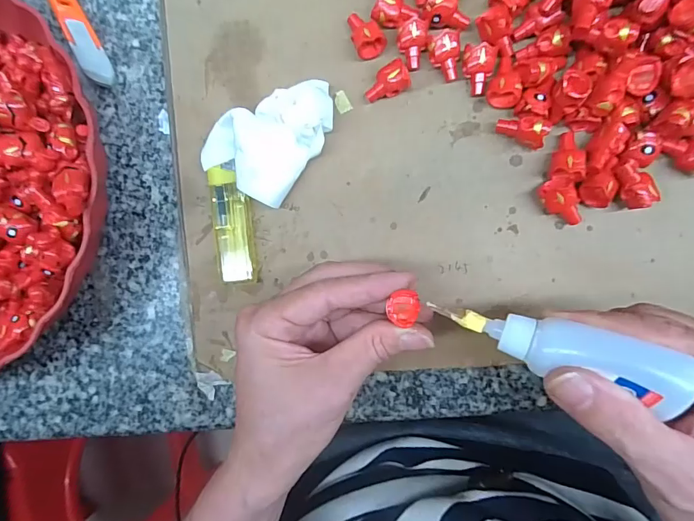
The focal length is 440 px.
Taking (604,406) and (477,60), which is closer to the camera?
(604,406)

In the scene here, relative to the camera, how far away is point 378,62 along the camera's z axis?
0.253 m

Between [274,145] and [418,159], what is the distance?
8.2cm

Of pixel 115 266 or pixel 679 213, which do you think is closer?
pixel 679 213

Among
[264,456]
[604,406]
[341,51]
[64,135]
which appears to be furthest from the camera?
[341,51]

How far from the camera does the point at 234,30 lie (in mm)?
260

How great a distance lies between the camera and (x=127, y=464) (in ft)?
3.322

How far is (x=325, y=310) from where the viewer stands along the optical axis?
0.202 m

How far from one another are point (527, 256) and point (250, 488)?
18.9 cm

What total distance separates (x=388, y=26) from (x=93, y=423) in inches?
11.99

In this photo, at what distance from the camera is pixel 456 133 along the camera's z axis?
0.252 meters

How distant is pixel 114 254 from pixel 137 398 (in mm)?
94

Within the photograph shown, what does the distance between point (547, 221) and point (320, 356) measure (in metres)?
0.146

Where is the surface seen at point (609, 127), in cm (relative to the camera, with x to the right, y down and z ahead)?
(13.3, -6.8, 23.3)

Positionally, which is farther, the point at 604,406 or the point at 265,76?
the point at 265,76

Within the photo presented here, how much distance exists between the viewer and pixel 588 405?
164 mm

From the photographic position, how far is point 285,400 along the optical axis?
196mm

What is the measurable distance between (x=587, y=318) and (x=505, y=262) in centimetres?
7.4

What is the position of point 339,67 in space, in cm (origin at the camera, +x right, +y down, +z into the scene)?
(-0.5, -11.2, 25.6)

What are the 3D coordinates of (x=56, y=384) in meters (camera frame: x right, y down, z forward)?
(-0.192, 0.082, 0.277)

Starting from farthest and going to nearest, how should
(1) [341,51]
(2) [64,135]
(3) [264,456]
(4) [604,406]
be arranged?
(1) [341,51] → (2) [64,135] → (3) [264,456] → (4) [604,406]

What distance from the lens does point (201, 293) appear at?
262mm

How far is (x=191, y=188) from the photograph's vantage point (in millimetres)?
262
